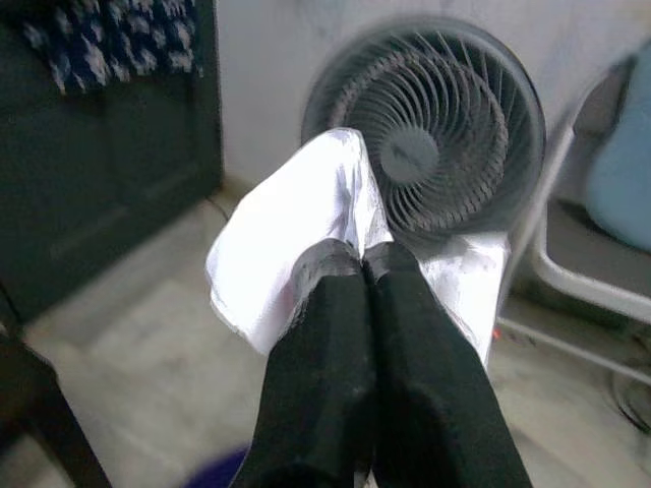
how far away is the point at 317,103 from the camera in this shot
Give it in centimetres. 45.7 cm
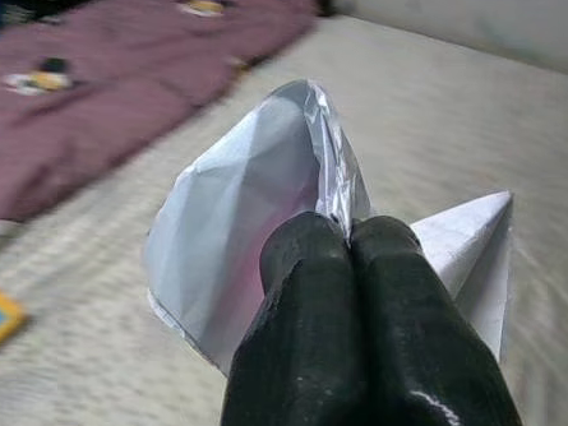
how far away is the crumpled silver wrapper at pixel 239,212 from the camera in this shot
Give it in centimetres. 10.9 cm
